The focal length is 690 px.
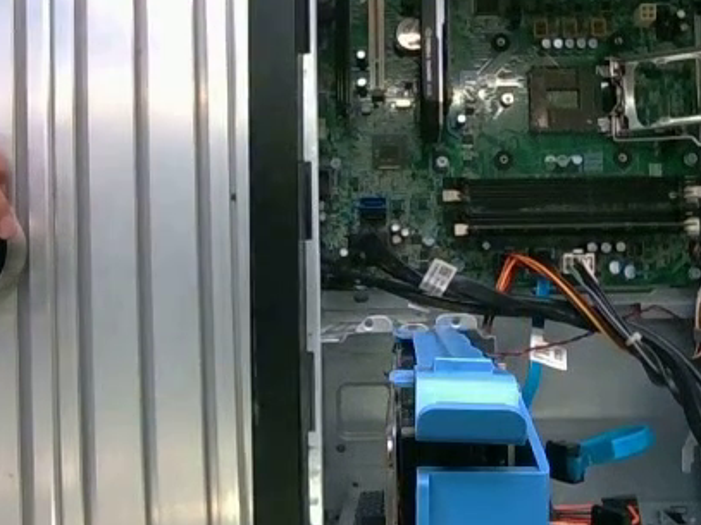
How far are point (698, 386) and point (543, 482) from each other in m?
0.27

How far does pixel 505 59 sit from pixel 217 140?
0.19 m

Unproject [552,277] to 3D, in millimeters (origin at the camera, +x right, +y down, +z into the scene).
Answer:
(112, 9, 373)

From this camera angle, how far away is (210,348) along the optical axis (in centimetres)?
45.2

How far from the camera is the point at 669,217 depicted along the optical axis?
1.327 ft

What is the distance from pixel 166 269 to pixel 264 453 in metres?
0.22

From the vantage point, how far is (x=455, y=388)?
0.12m

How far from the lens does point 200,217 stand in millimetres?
458

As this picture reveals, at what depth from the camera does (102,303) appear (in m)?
0.46

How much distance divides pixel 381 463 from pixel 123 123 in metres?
0.28

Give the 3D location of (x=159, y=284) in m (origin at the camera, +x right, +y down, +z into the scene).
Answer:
(-0.124, 0.015, 0.456)

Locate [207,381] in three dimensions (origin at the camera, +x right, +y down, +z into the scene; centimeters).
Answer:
(-9.2, 7.7, 45.3)

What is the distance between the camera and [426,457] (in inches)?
4.54

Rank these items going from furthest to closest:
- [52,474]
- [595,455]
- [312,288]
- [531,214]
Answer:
[52,474]
[531,214]
[312,288]
[595,455]

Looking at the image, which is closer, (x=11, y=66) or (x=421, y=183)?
(x=421, y=183)

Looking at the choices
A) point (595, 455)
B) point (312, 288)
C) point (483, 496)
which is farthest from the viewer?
point (312, 288)

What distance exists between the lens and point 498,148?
16.66 inches

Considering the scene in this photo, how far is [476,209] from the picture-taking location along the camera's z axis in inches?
16.21

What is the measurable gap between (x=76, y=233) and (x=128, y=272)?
4.3 centimetres

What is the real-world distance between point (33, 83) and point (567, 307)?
1.221 feet

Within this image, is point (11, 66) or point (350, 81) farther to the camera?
point (11, 66)

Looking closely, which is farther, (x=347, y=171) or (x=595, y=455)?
(x=347, y=171)

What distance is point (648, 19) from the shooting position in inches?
16.04
